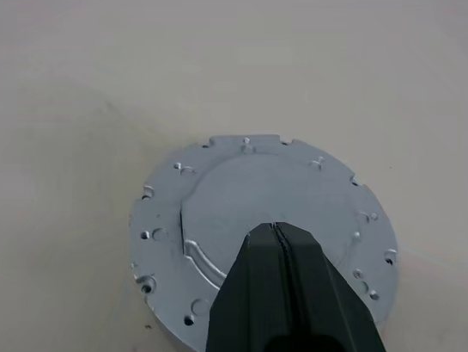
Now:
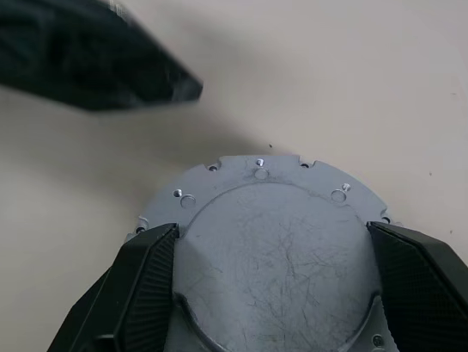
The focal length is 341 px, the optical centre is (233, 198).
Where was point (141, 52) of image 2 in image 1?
moved
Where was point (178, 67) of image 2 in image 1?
moved
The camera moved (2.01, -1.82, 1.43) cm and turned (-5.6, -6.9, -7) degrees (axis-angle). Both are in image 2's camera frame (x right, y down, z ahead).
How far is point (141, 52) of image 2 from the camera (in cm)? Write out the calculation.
Same point in image 1: it moved, so can't triangulate
Depth ≈ 8.6 cm
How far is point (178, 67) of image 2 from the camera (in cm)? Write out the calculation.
Same point in image 1: it moved, so can't triangulate
Depth ≈ 9.2 cm
